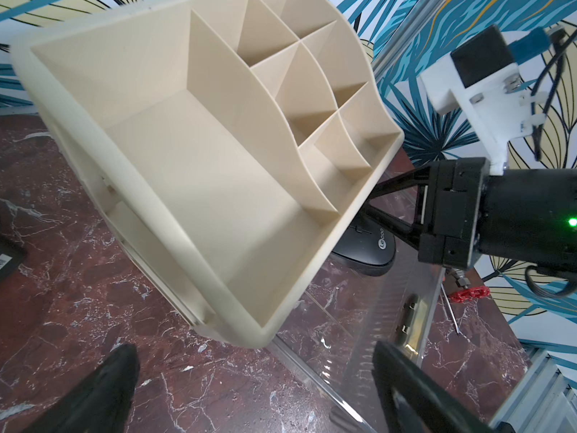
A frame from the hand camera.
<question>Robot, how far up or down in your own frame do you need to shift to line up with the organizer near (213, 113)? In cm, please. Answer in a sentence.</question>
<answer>Seen from the wrist camera, the organizer sits off the gripper axis vertically, at 7.1 cm up.</answer>
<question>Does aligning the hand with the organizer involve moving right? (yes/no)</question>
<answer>No.</answer>
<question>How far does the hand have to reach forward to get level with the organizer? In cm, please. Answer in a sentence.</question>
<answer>The organizer lies ahead of the gripper tips, along the gripper axis, by 12.4 cm.</answer>
